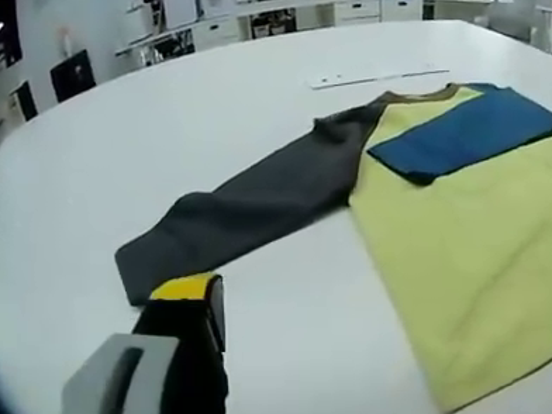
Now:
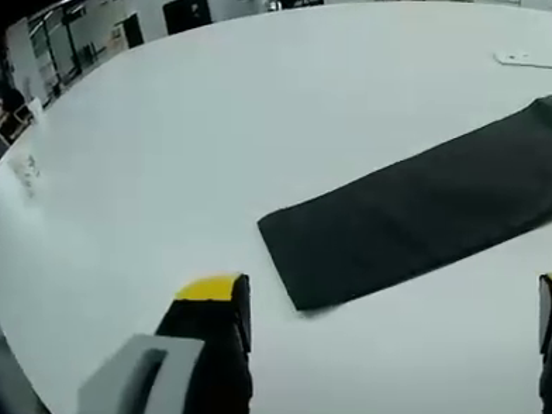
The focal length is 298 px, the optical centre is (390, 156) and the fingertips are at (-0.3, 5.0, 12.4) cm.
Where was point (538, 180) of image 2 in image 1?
[305, 189]
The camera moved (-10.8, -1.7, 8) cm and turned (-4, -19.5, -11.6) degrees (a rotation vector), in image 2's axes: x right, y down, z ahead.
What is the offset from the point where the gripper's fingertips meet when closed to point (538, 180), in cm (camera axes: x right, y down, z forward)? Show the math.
Match in image 1: (305, 189)
Lens distortion: too large to triangulate
Estimated depth: about 23.4 cm
Right of the camera: about 12.8 cm
Down from the camera: about 2.1 cm
Offset = (right, down, depth) - fingertips = (12.8, 2.1, 23.4) - (-0.3, 5.0, 12.4) = (13.1, -2.9, 11.0) cm
Would the fingertips close on that exact spot? no
